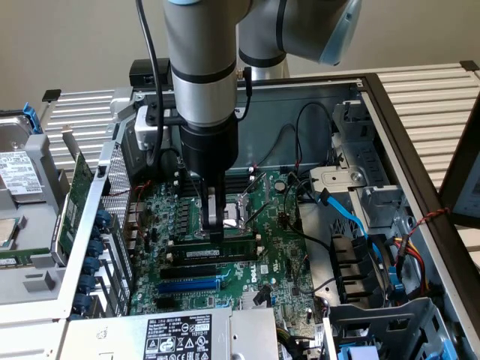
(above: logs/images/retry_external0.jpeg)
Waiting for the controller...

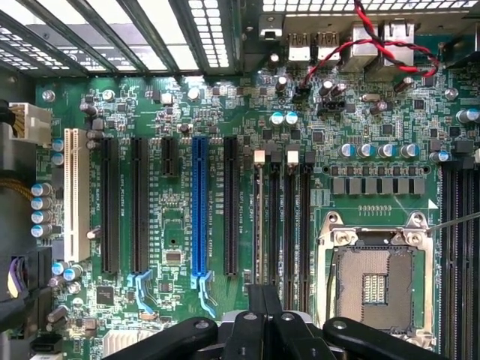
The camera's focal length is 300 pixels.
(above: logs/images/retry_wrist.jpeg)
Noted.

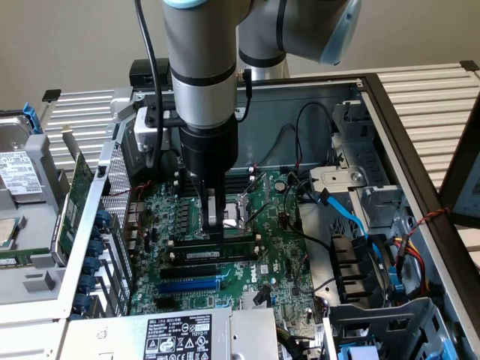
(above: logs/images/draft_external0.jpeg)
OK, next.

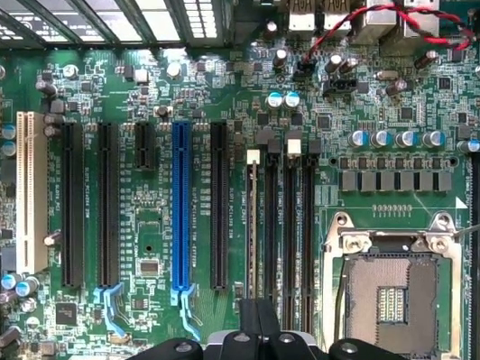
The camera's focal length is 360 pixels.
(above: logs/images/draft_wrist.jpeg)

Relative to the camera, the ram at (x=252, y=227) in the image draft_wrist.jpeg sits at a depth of 19.5 centimetres.
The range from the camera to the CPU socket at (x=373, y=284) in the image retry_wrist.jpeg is 19.5 centimetres.
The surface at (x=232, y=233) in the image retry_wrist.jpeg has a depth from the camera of 19.6 centimetres.
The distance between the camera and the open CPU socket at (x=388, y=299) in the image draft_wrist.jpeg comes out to 19.9 centimetres.
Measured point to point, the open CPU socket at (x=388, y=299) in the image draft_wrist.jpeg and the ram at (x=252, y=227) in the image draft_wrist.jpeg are 8.6 centimetres apart.
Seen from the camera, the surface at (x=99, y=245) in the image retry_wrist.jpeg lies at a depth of 20.1 centimetres.
